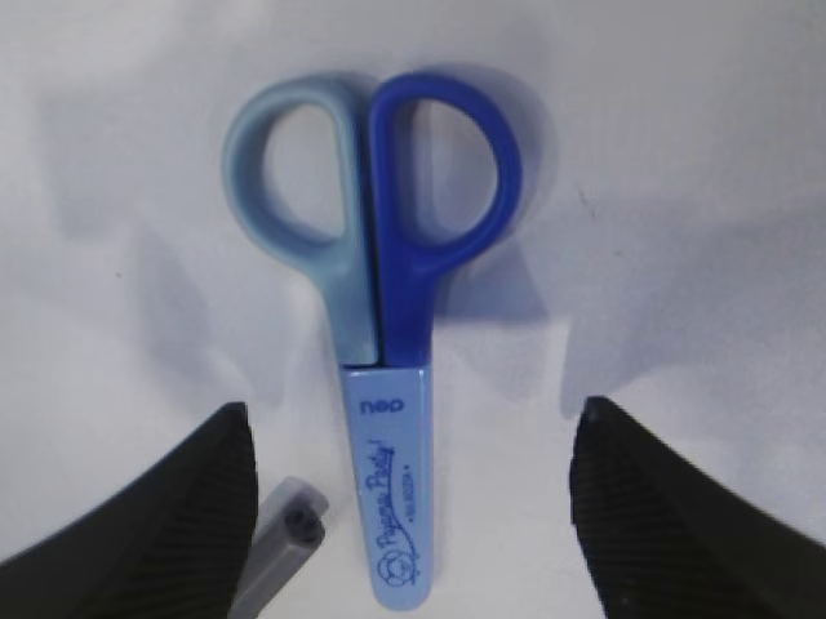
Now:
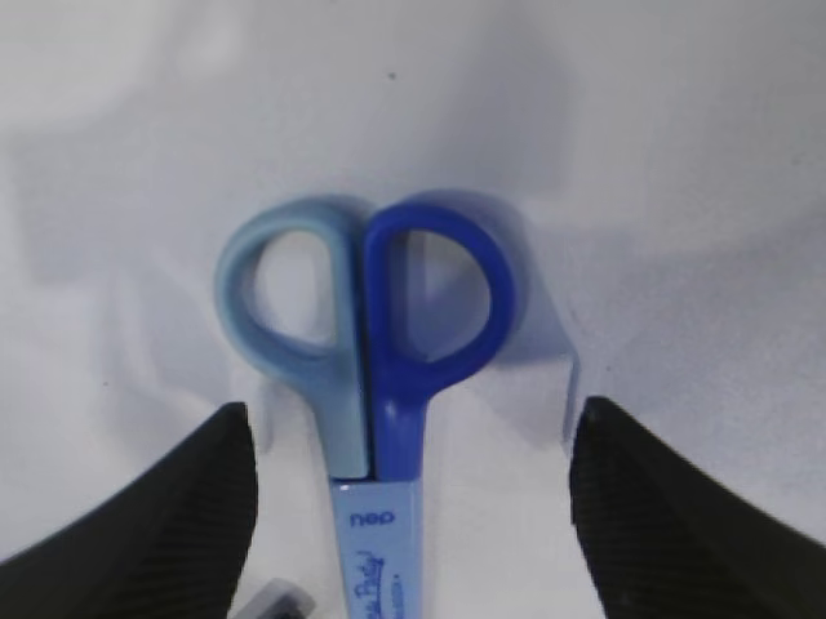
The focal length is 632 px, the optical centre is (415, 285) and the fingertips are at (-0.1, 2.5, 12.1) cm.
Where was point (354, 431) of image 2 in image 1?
[362, 315]
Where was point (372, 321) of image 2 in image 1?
[378, 200]
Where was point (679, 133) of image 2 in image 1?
out of view
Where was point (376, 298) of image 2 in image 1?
[382, 174]
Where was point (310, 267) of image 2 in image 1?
[317, 148]
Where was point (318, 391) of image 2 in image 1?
[326, 277]
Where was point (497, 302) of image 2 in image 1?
[503, 180]
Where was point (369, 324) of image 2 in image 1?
[376, 203]
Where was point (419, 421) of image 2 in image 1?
[426, 305]
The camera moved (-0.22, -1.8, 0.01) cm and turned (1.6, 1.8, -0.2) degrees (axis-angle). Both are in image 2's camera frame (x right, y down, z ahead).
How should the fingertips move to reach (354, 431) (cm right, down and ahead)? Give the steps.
In image 1: (362, 315)
Lens distortion: small
Without the rotation = (362, 315) rotated by (-1.6, -1.8, 0.2) degrees = (342, 333)
Shift in y = 333 - 431 = -98 px
Pixels from centre = 333 - 285 = 48 px
Depth = (focal length * move down - pixels from centre * move ahead) / shift = (632 * (-1.8) - 48 * 0.01) / (-98) = (-1137.6 - 0.48) / (-98) = -1138.08 / (-98) = 11.6 cm
Right of the camera = (x - centre x) * depth / focal length = (354 - 415) * 11.6 / 632 = -1.1 cm
Down from the camera = (y - centre y) * depth / focal length = (431 - 285) * 11.6 / 632 = 2.7 cm
Offset = (right, down, depth) - fingertips = (-1.1, 2.7, 11.6) - (-0.1, 2.5, 12.1) = (-1.0, 0.2, -0.5) cm
Between the fingers? yes
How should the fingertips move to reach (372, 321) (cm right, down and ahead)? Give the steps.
In image 1: (378, 200)
Lens distortion: small
Without the rotation = (378, 200) rotated by (-1.6, -1.8, 0.2) degrees = (358, 218)
Shift in y = 218 - 321 = -103 px
Pixels from centre = 218 - 285 = -67 px
Depth = (focal length * move down - pixels from centre * move ahead) / shift = (632 * (-1.8) - (-67) * 0.01) / (-103) = (-1137.6 - (-0.67)) / (-103) = -1136.93 / (-103) = 11.0 cm
Right of the camera = (x - centre x) * depth / focal length = (372 - 415) * 11.0 / 632 = -0.7 cm
Down from the camera = (y - centre y) * depth / focal length = (321 - 285) * 11.0 / 632 = 0.6 cm
Offset = (right, down, depth) - fingertips = (-0.7, 0.6, 11.0) - (-0.1, 2.5, 12.1) = (-0.6, -1.9, -1.1) cm
Between the fingers? no
